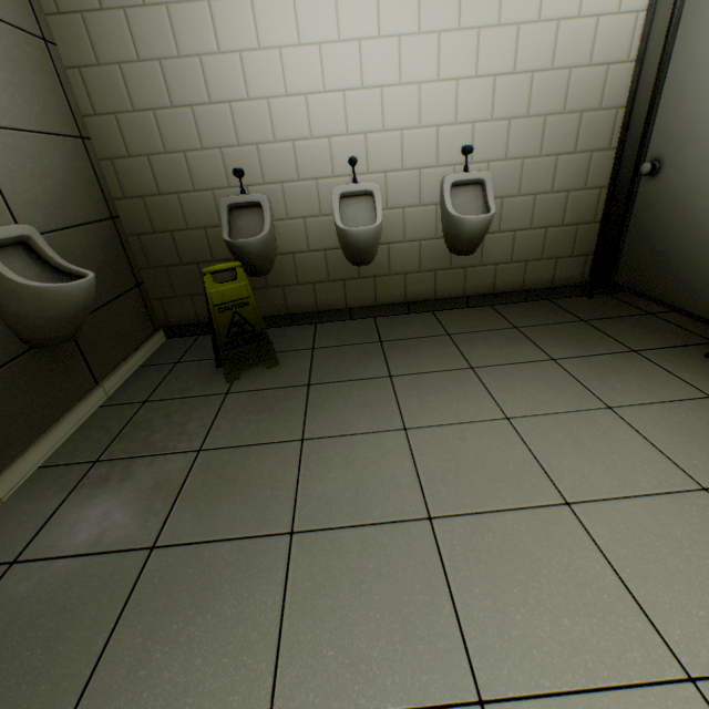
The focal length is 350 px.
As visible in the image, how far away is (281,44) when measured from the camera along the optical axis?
86.6 inches

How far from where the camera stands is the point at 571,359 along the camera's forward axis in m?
2.15

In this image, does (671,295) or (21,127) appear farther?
(671,295)

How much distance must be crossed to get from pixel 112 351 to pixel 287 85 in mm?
2086

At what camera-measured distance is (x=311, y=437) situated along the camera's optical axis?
173 centimetres

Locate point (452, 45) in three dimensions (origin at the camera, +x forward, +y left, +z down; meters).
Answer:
(2.24, -0.62, -1.95)

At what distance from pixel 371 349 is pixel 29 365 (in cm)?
189

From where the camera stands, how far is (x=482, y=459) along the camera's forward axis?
4.94ft

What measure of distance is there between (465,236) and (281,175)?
1.38m

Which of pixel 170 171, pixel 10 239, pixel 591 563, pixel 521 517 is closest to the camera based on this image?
pixel 591 563

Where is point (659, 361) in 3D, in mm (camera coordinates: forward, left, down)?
(2045, -1761, 42)

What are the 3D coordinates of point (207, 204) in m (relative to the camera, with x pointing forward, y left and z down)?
(2.59, 1.07, -1.10)

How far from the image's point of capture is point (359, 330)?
9.26ft

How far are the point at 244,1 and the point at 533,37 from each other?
5.89 ft

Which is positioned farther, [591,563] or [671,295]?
[671,295]

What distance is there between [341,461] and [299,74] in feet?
7.84

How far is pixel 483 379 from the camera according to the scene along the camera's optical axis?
2.05 metres

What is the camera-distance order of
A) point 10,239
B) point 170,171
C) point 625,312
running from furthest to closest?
1. point 625,312
2. point 170,171
3. point 10,239

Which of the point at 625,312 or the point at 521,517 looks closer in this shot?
the point at 521,517

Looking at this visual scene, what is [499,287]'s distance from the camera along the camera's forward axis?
9.82 ft

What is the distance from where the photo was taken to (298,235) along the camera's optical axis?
107 inches

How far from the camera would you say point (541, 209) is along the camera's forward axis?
8.94ft

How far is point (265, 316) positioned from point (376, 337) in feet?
3.25
